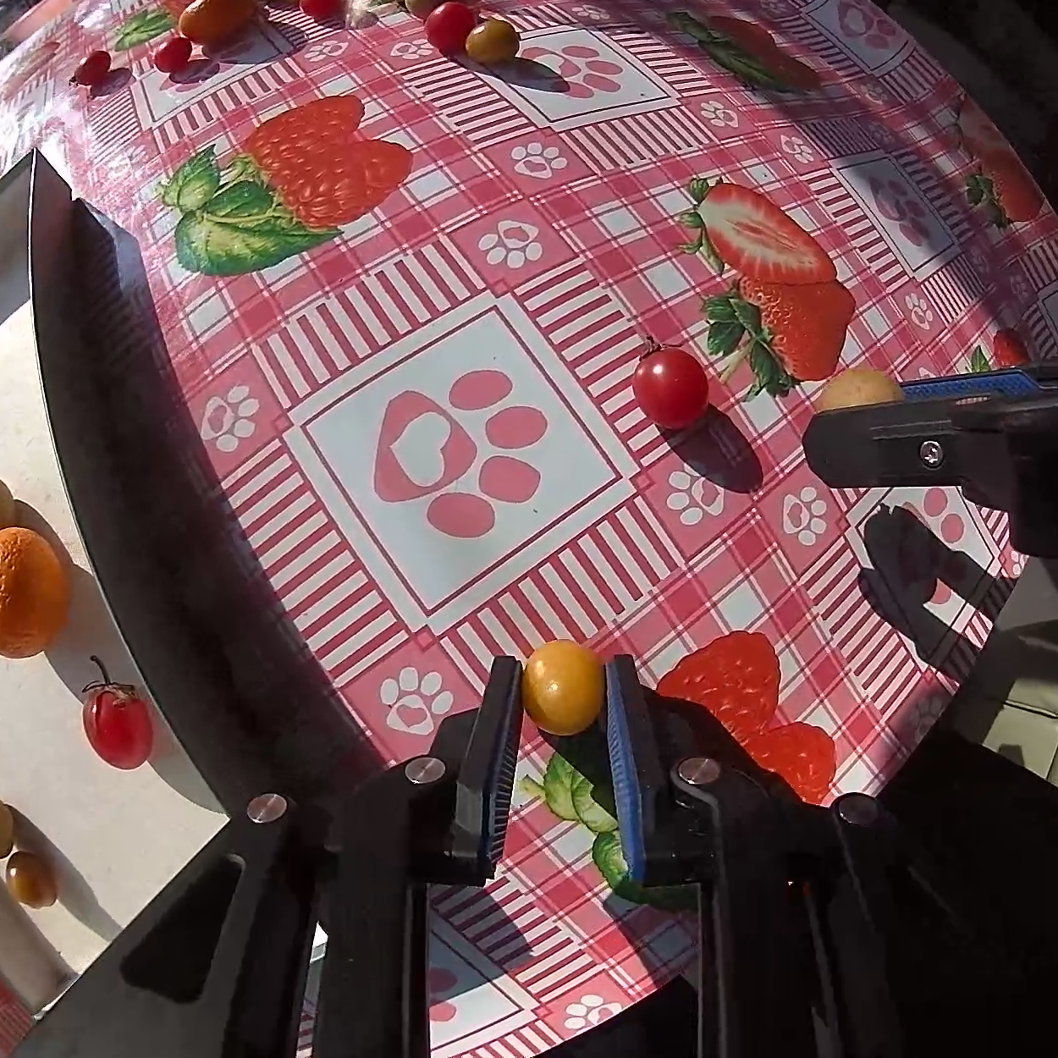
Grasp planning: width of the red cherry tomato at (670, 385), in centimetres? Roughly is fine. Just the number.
2
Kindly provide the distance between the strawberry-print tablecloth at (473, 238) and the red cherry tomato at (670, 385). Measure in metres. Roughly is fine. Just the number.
0.08
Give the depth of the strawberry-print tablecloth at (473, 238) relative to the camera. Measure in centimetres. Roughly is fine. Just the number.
14
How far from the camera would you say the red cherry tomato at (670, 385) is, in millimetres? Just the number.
128
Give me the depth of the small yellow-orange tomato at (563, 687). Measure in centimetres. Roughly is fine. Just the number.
11
